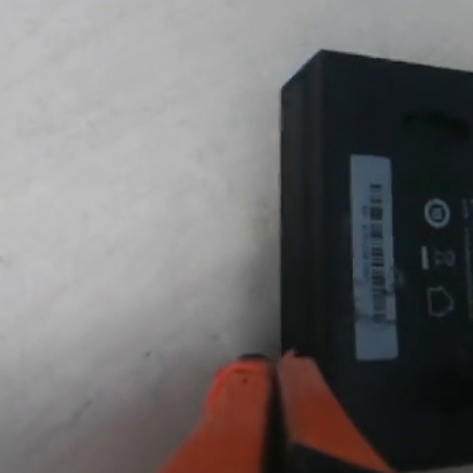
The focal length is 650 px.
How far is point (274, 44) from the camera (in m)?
0.152
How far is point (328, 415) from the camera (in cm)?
9.2
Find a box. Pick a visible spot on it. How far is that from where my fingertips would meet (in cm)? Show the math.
Where the fingertips would meet: at (278, 401), depth: about 12.0 cm
Box: at (418, 250), depth: about 12.8 cm
Ahead = object depth - fingertip depth = 12.8 - 12.0 = 0.8 cm
Right of the fingertips: about 2.8 cm
Down from the fingertips: about -2.8 cm
Distance = sqrt(ahead^2 + right^2 + down^2) = sqrt(0.8^2 + 2.8^2 + (-2.8)^2) = 4.0 cm
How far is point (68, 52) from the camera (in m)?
0.135
